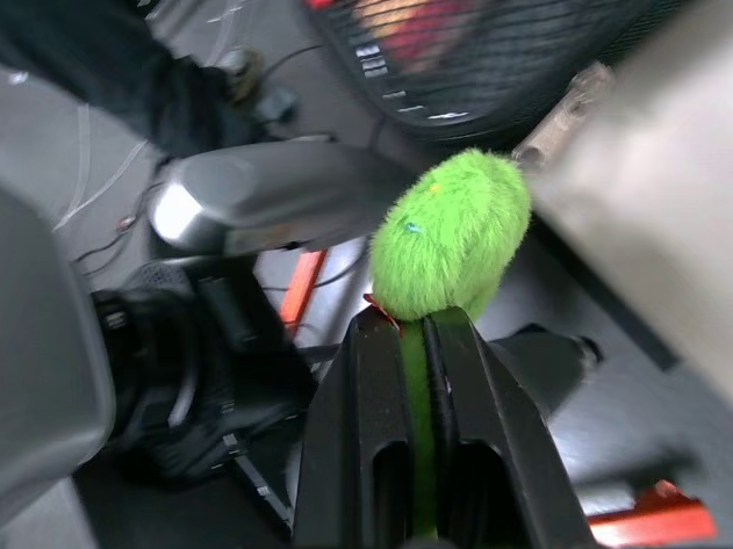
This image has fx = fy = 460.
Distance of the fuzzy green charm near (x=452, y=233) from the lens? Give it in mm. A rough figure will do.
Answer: Estimated at 85 millimetres.
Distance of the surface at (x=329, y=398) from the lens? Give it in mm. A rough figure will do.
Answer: Estimated at 68 millimetres.
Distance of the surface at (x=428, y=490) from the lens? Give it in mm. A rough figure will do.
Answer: Estimated at 66 millimetres.
